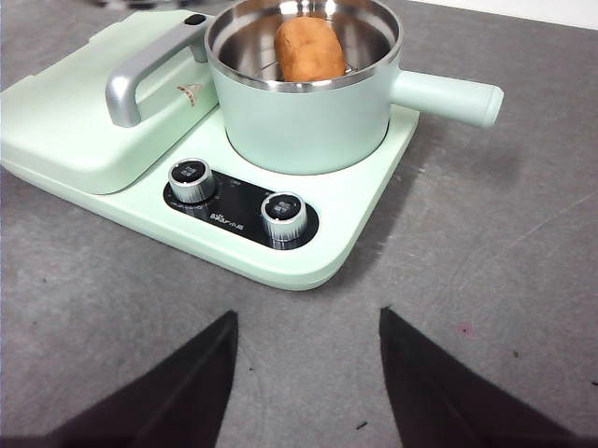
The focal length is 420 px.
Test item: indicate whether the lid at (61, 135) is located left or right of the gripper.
Left
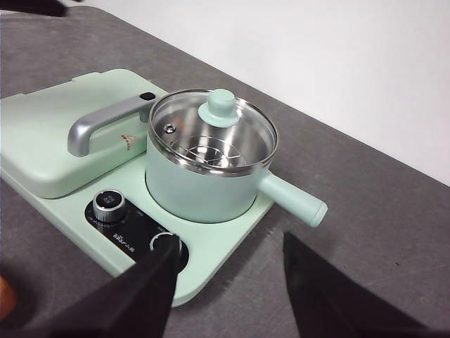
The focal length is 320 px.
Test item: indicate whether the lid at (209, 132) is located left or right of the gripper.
Left
